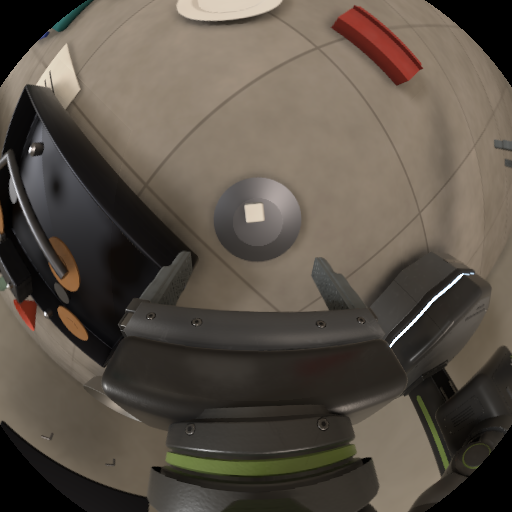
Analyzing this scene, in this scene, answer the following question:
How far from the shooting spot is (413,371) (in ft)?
0.900

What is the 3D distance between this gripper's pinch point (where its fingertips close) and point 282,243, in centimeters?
23.2

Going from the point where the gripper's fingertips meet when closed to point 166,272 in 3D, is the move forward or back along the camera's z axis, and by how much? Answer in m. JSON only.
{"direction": "back", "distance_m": 0.044}

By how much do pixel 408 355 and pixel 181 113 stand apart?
71.0 cm

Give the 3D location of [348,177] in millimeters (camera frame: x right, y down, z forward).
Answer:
(199, -169, 339)

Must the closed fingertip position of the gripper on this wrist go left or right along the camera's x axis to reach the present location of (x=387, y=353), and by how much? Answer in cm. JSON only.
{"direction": "right", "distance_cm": 5.3}

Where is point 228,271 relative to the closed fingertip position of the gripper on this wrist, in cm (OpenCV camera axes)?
(-6.2, 2.9, 26.5)

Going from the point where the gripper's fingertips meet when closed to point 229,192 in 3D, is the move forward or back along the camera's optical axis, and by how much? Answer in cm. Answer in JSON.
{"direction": "forward", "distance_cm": 17.5}

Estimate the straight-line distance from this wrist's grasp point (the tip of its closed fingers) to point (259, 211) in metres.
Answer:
0.188

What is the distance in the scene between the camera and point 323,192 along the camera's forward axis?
0.354 m

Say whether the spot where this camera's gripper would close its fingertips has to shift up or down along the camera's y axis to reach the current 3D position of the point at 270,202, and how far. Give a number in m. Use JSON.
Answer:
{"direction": "up", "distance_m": 0.110}

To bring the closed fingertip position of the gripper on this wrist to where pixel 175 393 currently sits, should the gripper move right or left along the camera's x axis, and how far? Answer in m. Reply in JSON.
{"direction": "left", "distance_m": 0.020}

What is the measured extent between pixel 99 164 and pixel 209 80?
0.292m

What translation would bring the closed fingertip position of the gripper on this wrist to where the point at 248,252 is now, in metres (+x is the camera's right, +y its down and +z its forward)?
(-0.013, -0.015, 0.229)

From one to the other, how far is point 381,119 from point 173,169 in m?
0.480

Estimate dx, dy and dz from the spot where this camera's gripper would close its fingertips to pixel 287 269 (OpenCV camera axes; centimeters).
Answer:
(7.7, 2.4, 26.7)

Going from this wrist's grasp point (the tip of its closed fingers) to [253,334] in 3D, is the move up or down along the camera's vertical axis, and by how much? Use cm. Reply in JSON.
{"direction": "down", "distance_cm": 2.2}

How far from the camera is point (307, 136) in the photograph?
30.4 centimetres

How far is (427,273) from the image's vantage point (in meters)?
0.342

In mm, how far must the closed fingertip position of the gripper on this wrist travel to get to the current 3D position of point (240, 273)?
273
